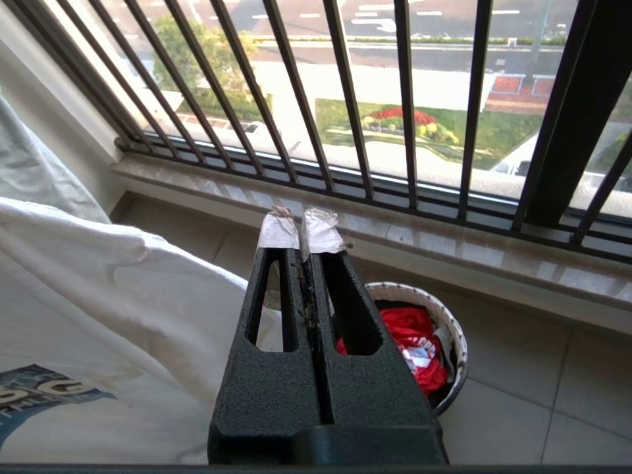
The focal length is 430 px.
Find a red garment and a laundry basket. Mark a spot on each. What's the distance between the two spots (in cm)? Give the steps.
Red garment: at (407, 320), depth ≈ 104.8 cm
Laundry basket: at (386, 291), depth ≈ 110.1 cm
Gap across the image ≈ 7.2 cm
Depth gap = 110.1 - 104.8 = 5.3 cm
Total distance = √(gap across the image² + depth gap²) = √(7.2² + 5.3²) = 8.9 cm
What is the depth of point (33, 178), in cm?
102.6
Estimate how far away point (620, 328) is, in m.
1.03
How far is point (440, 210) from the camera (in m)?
1.13
